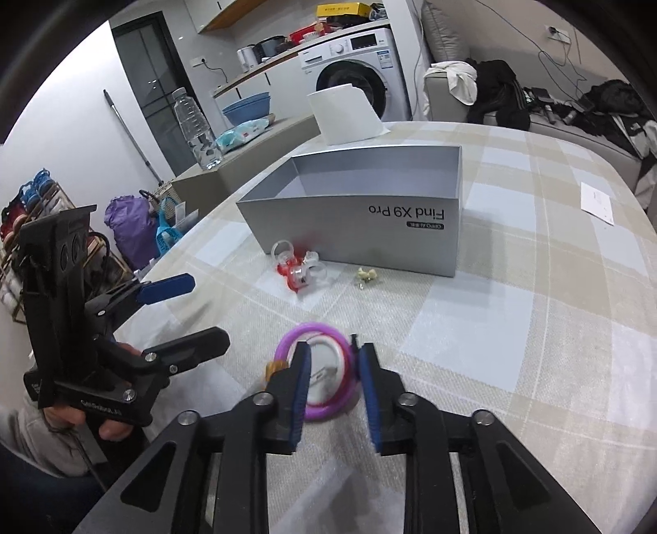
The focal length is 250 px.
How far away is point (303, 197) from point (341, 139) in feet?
1.159

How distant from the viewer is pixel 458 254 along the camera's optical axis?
7.09 inches

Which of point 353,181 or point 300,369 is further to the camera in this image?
point 353,181

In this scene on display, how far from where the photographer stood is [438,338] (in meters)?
0.141

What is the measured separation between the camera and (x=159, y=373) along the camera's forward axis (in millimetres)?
102

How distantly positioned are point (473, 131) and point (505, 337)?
0.436 meters

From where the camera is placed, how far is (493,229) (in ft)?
0.616

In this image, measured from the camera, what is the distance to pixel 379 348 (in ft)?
0.487

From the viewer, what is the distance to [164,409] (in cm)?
15.1

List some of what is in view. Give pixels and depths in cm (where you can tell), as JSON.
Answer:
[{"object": "grey box", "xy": [370, 222], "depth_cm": 16.2}, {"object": "purple ring", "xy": [315, 370]}]

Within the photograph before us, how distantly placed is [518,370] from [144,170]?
1.665 meters

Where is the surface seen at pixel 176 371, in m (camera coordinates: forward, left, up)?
(0.112, 0.086, -0.046)

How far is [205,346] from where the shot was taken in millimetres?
128

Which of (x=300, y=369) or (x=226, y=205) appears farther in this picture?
(x=226, y=205)

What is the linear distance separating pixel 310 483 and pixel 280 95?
2001 mm

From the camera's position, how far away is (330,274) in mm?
204

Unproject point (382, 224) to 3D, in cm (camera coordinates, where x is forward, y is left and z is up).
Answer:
(16.0, -3.0, 3.9)

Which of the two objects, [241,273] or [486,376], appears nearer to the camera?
[486,376]
